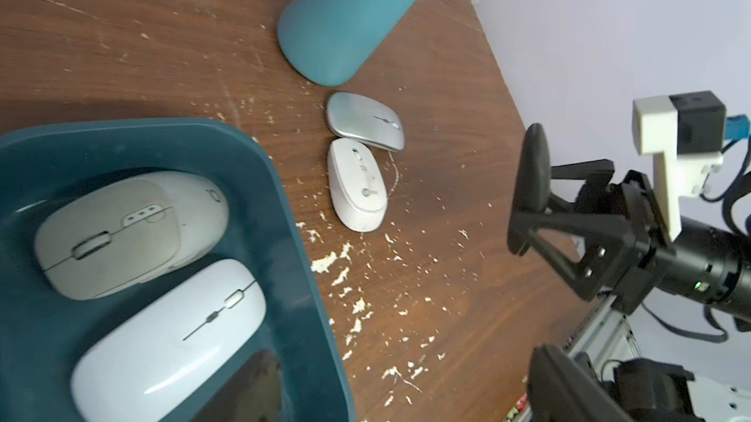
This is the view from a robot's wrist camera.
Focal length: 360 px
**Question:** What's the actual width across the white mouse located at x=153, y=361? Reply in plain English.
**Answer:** Roughly 5.4 cm.

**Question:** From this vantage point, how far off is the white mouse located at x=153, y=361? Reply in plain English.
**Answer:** The camera is 20.3 cm from the white mouse located at x=153, y=361.

